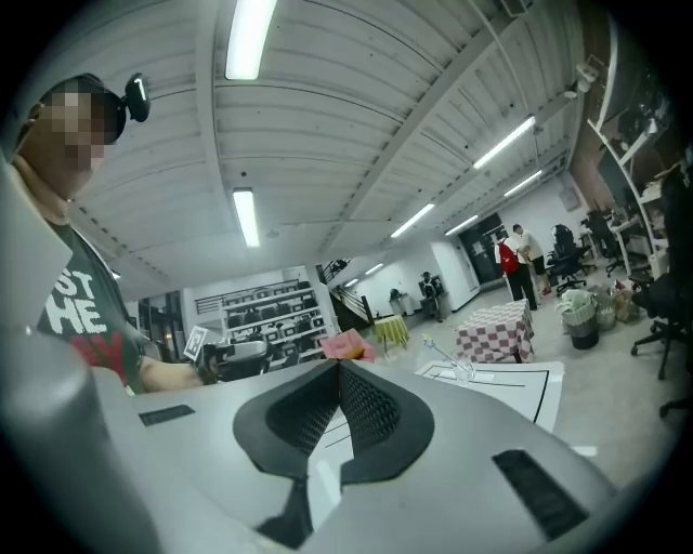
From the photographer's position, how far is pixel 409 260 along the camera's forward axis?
5.189m

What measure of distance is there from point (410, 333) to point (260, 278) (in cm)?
544.4

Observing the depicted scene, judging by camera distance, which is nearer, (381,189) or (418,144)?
(418,144)

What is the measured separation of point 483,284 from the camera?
5279 mm

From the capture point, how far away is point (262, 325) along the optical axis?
3078mm

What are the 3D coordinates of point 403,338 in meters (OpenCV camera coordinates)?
(1.282, 1.308, 3.293)

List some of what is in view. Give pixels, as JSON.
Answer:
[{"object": "thin star stick", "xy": [443, 351]}]

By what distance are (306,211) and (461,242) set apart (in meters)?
6.167

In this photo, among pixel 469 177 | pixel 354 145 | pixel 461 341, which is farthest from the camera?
pixel 469 177

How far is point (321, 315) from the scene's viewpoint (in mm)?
3650

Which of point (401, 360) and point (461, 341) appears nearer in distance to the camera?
point (461, 341)

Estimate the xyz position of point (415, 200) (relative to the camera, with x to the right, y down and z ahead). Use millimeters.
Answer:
(1606, -1734, 3312)

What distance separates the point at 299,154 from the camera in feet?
5.182

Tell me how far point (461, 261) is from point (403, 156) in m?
4.928

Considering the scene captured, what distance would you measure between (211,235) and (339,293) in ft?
14.296

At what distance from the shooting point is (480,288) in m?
5.384

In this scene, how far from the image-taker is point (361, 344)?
2.475m

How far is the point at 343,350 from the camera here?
8.225 ft
